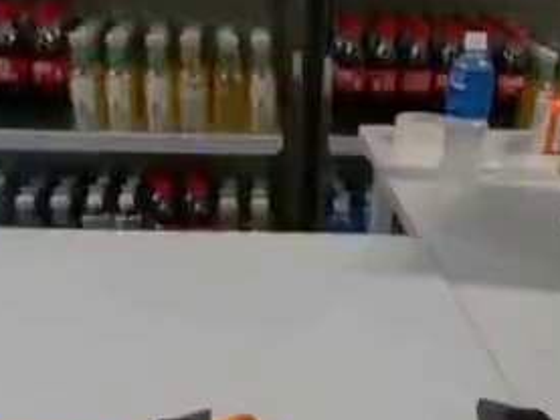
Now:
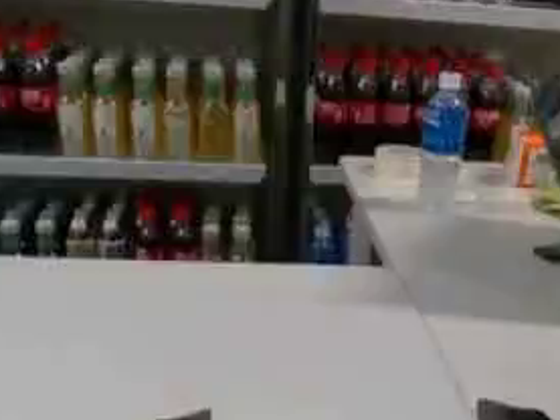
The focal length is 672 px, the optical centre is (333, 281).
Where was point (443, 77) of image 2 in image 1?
[470, 37]
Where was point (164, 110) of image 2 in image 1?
[178, 80]
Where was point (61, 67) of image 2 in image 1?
[72, 38]
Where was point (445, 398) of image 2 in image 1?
[475, 368]
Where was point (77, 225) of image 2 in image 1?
[93, 200]
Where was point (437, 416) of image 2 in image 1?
[471, 389]
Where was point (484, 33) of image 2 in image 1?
out of view
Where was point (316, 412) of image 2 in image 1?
[342, 386]
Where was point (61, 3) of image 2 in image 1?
out of view
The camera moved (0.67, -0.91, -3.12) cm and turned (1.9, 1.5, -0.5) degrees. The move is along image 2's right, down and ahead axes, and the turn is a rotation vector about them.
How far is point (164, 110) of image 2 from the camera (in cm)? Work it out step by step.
Same point in image 1: (178, 80)
Lens distortion: small
Without the rotation = (178, 80) rotated by (-1.9, -1.5, 0.5) degrees = (163, 101)
Disparity in y = 101 - 110 = -9 px, too small to triangulate
Depth ≈ 139.3 cm
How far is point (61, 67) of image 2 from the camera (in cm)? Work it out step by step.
Same point in image 1: (72, 38)
Lens distortion: small
Without the rotation = (72, 38) rotated by (-1.9, -1.5, 0.5) degrees = (57, 58)
Disparity in y = 58 - 67 = -9 px, too small to triangulate
Depth ≈ 135.6 cm
